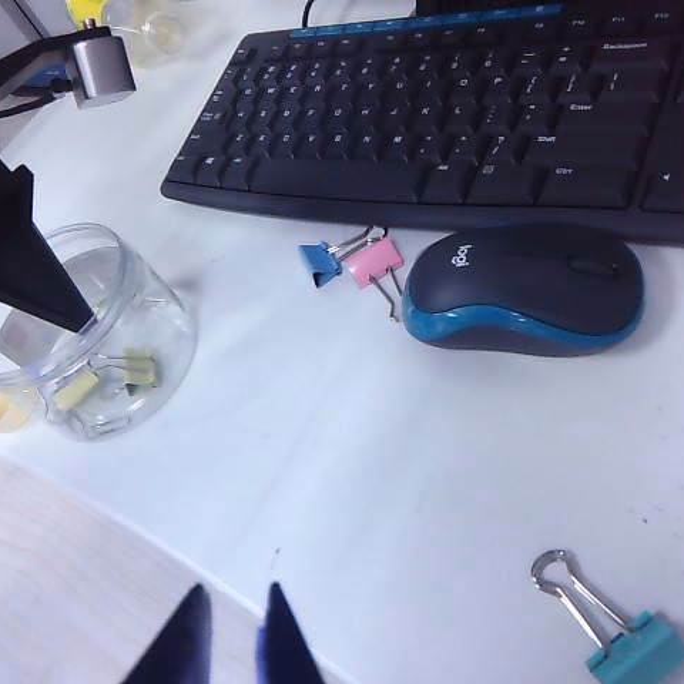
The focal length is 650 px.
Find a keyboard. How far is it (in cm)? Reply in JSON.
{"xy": [465, 107], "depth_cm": 34.2}
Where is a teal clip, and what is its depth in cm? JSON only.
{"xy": [643, 653], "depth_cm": 19.1}
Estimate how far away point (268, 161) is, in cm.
39.4
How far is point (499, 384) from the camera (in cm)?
27.5
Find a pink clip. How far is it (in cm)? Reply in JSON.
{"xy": [351, 262], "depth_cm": 34.1}
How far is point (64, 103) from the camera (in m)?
0.627
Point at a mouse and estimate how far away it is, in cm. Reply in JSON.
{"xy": [525, 288], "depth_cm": 25.7}
